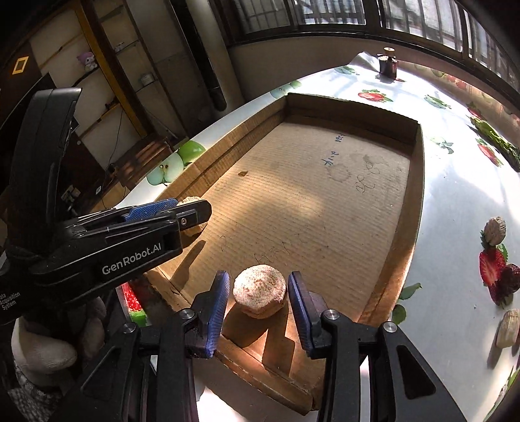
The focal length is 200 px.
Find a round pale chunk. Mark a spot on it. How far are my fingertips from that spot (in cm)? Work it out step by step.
Where the fingertips would meet: pixel (258, 279), depth ≈ 12.9 cm
Round pale chunk: pixel (260, 287), depth ≈ 11.0 cm
Forward = object depth - fingertip depth = 11.0 - 12.9 = -1.9 cm
Right of the fingertips ≈ 0.1 cm
Down from the fingertips ≈ 0.0 cm
Total distance = sqrt(forward^2 + right^2 + down^2) = sqrt((-1.9)^2 + 0.1^2 + 0.0^2) = 1.9 cm
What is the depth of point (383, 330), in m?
0.061
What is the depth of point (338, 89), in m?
0.323
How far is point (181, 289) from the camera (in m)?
0.154
